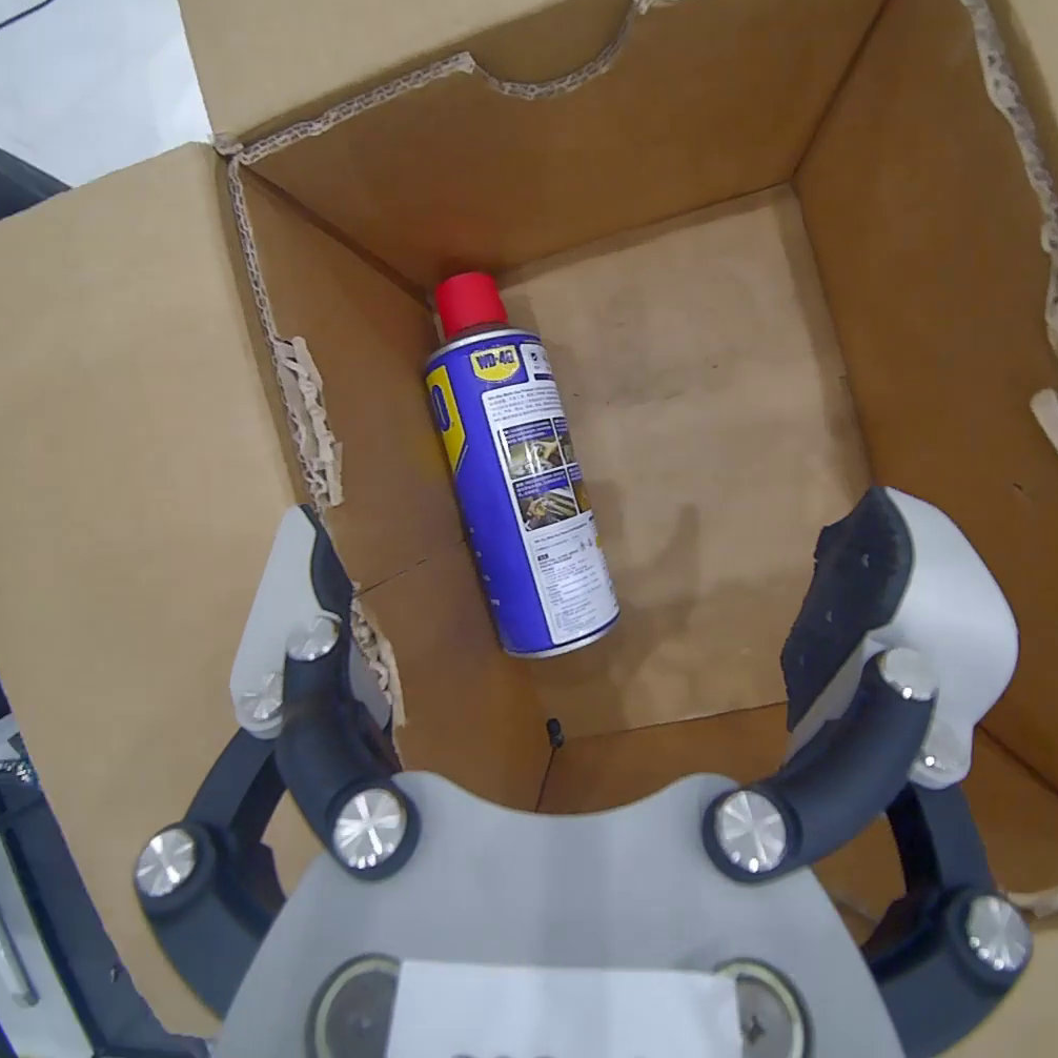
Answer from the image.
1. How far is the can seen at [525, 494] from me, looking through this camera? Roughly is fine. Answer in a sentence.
Looking through the camera, the can seen at [525, 494] is about 9 inches away.
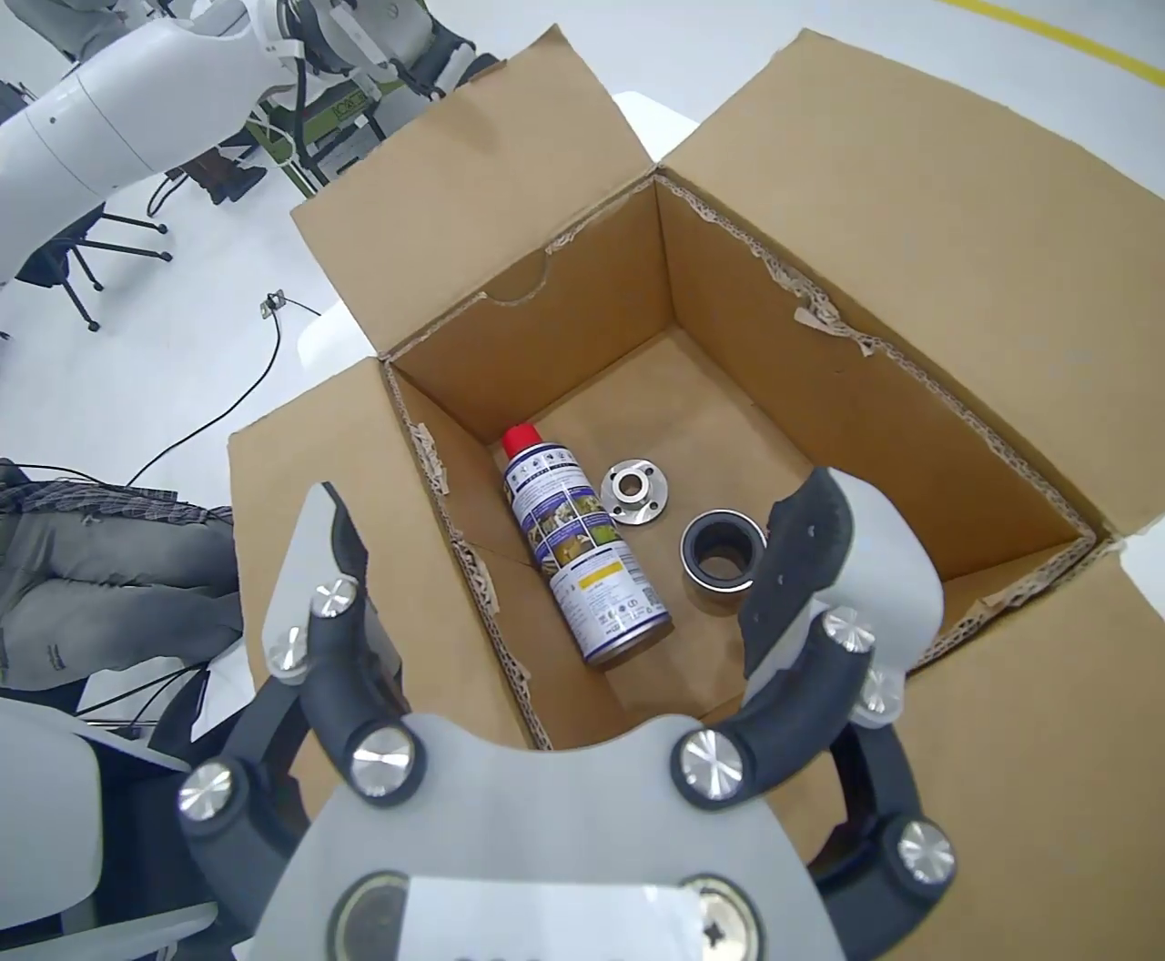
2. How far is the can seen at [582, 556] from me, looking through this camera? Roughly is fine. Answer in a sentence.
Looking through the camera, the can seen at [582, 556] is about 12 inches away.
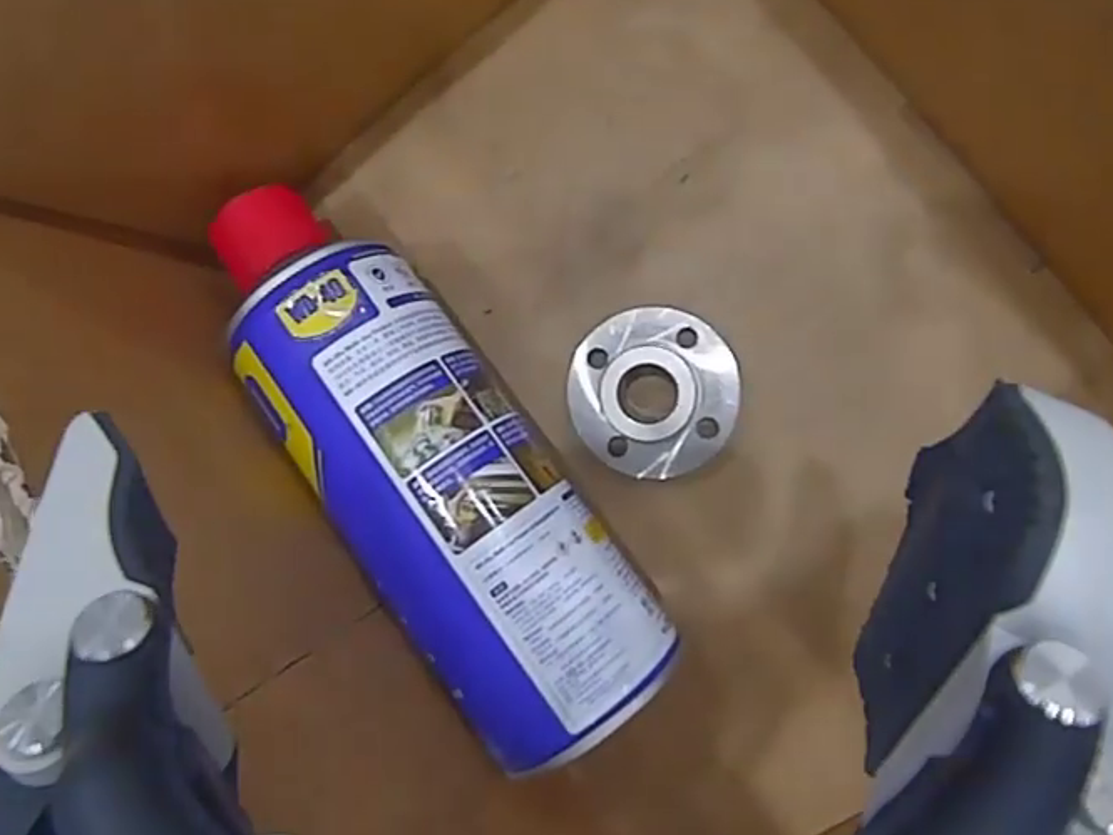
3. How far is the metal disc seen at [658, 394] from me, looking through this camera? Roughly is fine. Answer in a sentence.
Looking through the camera, the metal disc seen at [658, 394] is about 10 inches away.
